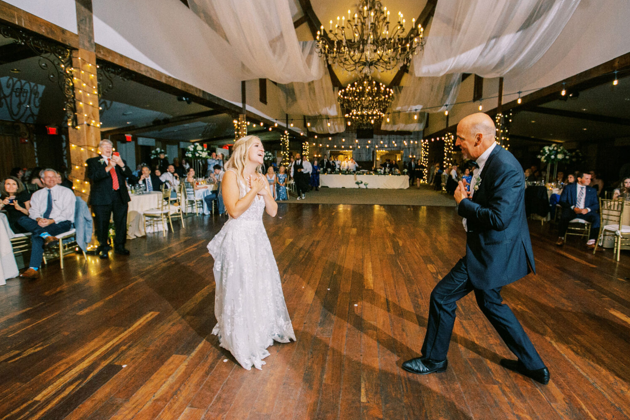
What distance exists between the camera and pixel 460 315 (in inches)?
108

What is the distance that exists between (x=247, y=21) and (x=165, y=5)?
8.90 feet

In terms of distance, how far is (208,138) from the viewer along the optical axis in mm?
18216

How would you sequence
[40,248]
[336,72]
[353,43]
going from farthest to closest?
[336,72], [353,43], [40,248]

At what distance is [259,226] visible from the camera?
2.13 metres

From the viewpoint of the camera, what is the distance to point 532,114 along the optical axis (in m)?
9.11

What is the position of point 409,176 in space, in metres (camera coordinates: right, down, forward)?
(5.03, -1.80, 16.98)

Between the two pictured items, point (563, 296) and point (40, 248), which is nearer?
point (563, 296)

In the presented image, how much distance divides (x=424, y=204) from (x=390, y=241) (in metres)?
5.37

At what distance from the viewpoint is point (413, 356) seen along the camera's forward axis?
84.4 inches

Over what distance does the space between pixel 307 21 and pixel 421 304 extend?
32.6ft

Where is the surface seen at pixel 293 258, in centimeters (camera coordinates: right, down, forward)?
(-28, 65, 432)

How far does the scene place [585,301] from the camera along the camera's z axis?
2.96 meters

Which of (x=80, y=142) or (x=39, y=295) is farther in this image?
(x=80, y=142)

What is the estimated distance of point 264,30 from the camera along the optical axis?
487 cm

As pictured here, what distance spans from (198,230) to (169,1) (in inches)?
177

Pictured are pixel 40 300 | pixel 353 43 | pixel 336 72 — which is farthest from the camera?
pixel 336 72

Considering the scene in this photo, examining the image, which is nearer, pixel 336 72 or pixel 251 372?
pixel 251 372

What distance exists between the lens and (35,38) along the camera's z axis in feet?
12.4

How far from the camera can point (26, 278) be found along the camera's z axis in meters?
3.63

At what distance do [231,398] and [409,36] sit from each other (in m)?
8.28

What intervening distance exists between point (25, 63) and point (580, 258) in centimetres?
960

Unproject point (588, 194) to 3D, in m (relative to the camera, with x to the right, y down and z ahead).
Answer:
(4.28, -0.24, 4.95)
